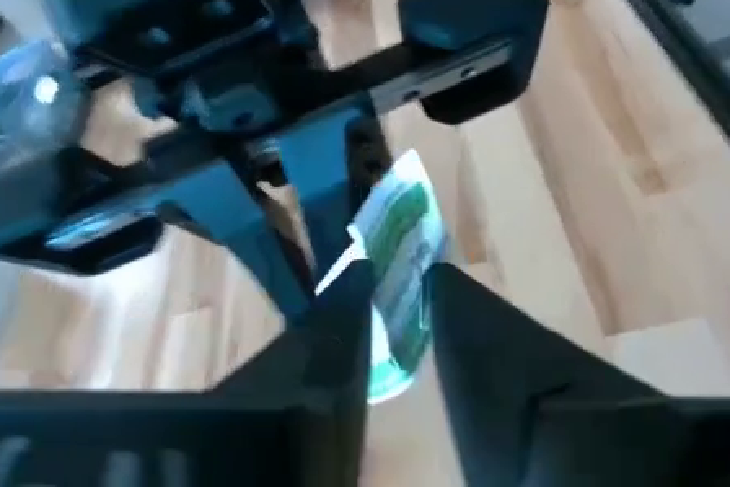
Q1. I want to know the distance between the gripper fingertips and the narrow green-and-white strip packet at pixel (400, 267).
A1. 1.2 centimeters

